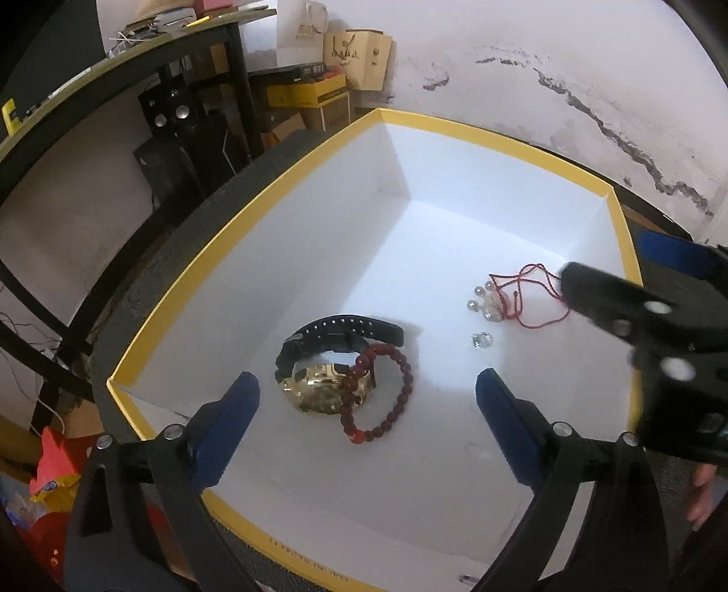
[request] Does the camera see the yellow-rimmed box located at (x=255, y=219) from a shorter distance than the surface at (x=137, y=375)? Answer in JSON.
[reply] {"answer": false}
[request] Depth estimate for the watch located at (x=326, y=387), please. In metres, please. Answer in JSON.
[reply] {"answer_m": 0.16}
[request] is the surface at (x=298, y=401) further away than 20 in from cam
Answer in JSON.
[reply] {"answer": false}
